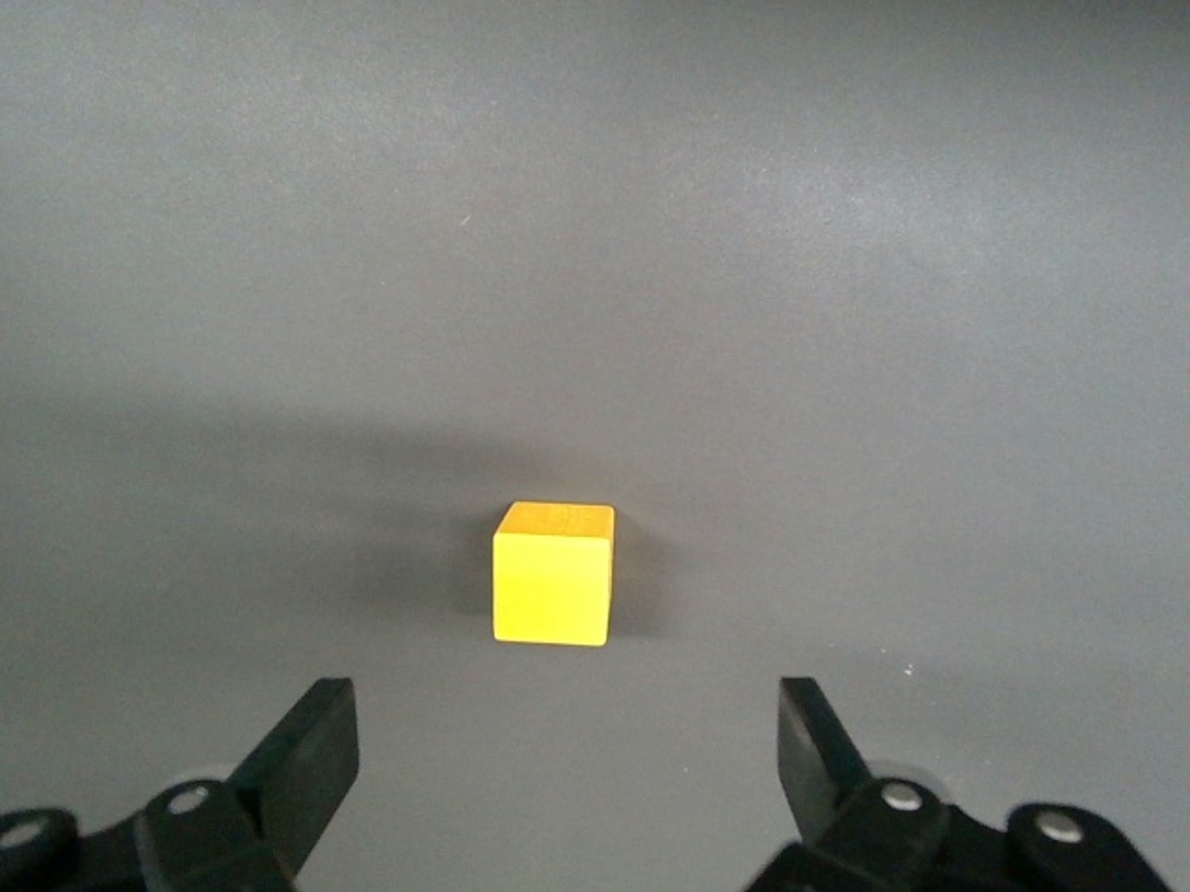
With the gripper opened to 0.02m, will the block seen at (553, 577) fit between the fingers?

No.

